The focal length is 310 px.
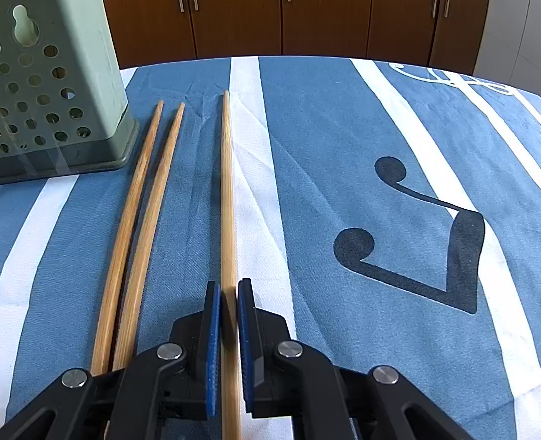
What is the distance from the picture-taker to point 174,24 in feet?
3.39

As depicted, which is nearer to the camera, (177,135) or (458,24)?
(177,135)

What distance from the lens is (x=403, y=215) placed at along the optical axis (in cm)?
16.2

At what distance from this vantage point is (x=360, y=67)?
0.29 m

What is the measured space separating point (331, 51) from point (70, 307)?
1436mm

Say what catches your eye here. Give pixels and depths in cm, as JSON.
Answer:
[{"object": "green perforated utensil holder", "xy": [29, 88], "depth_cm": 12.4}]

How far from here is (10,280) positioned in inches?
4.86

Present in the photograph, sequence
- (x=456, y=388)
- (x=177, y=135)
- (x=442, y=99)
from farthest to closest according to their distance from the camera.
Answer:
1. (x=442, y=99)
2. (x=177, y=135)
3. (x=456, y=388)

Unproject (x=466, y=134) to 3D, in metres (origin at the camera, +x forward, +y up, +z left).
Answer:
(0.224, 0.072, -0.175)

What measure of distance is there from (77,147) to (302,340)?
172mm

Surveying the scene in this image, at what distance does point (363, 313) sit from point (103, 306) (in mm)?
113

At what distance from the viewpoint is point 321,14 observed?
109.7cm

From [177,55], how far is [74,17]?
1.24 meters

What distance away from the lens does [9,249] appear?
0.14m

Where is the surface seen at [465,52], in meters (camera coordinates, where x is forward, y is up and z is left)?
(1.257, 0.883, -1.102)

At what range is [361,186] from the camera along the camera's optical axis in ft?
0.57

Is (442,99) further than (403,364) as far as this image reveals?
Yes

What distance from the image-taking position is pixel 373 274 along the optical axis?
0.453 ft
